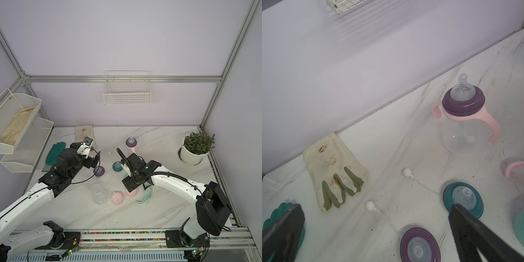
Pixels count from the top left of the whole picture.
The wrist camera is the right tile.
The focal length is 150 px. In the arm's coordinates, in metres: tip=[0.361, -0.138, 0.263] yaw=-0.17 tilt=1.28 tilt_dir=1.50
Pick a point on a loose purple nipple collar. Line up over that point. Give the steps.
Loose purple nipple collar: pixel (419, 247)
Going straight down, the gripper lands at: (423, 261)
Offset right in the picture ≈ 0.001 m
Offset up in the picture ≈ 0.013 m
Picture right, in the arm's axes = (cos(yaw), sin(yaw)) = (cos(-0.17), sin(-0.17)) = (0.986, -0.169)
Picture up, in the arm's axes = (-sin(yaw), cos(yaw)) = (0.169, 0.986)
Move = offset right * picture right + offset up * picture up = 0.001 * (0.986, -0.169) + 0.013 * (0.169, 0.986) = (0.003, 0.013) m
Target = tip + move = (0.361, -0.138) + (0.003, 0.013) = (0.364, -0.125) m
Distance to move = sqrt(0.003^2 + 0.013^2) = 0.013 m
Lined up before moving (within 0.02 m)? 0.013 < 0.02, so yes
